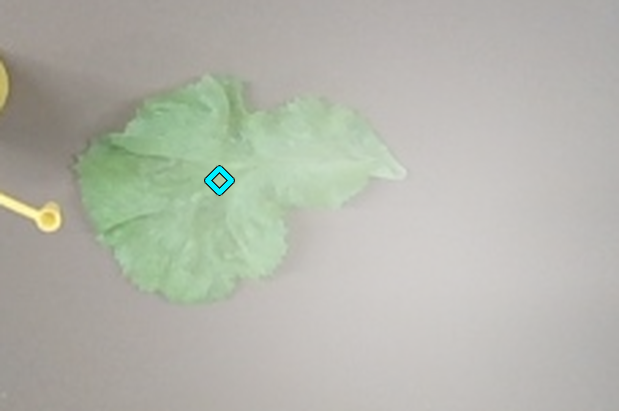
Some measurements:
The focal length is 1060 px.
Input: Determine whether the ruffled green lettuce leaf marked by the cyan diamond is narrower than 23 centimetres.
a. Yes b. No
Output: a
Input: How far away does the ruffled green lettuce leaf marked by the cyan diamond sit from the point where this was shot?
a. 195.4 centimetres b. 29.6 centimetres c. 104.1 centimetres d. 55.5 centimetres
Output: d
